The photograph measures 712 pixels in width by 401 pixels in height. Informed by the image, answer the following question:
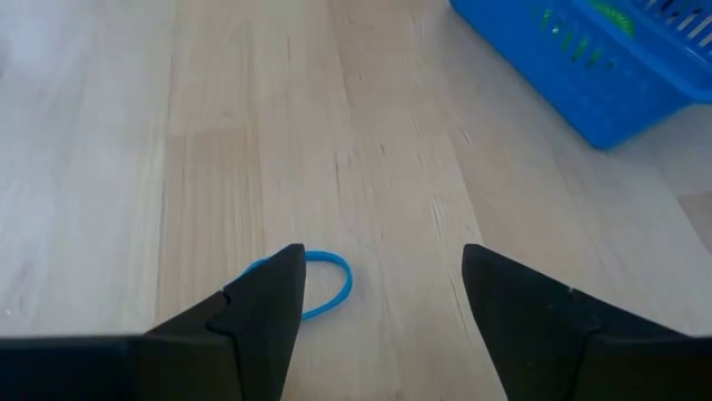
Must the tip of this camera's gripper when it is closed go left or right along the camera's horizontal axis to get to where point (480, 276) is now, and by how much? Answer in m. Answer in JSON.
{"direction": "right", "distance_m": 0.022}

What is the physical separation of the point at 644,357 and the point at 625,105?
13.0 cm

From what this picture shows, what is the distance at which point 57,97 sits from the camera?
194 millimetres

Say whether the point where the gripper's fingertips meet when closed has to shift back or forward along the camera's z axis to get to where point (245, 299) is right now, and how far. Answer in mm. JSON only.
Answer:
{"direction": "back", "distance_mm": 40}

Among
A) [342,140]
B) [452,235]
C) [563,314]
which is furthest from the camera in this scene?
[342,140]

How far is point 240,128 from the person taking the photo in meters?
0.18

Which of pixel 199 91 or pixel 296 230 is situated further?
pixel 199 91

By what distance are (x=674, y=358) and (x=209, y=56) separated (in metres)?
0.23

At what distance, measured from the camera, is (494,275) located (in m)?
0.09

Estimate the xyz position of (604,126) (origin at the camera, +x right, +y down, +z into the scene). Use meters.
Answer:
(0.111, -0.032, 0.159)

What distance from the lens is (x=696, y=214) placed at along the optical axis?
161 millimetres

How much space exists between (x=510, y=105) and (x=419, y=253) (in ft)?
0.31

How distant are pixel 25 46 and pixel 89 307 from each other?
0.17m

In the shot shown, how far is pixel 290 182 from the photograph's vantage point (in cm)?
17.0

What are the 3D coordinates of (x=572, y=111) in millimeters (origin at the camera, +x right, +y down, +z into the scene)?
(104, -41, 171)

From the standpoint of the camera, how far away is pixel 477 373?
13.6cm

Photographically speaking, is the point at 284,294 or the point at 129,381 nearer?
the point at 129,381

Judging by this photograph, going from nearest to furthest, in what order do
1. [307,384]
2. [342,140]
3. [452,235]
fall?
[307,384] → [452,235] → [342,140]

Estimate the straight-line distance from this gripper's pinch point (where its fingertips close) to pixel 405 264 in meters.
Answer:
0.05

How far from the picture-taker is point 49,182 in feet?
0.56

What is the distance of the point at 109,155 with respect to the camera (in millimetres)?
178

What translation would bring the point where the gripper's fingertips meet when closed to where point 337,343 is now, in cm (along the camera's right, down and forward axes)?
(-1.7, 3.8, 3.1)

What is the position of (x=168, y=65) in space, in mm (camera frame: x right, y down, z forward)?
(-105, -74, 202)

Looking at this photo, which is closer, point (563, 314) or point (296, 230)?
point (563, 314)

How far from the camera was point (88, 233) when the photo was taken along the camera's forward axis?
16.1cm

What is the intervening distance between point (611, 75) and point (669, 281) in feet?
0.29

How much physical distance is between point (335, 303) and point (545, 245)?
3.69 inches
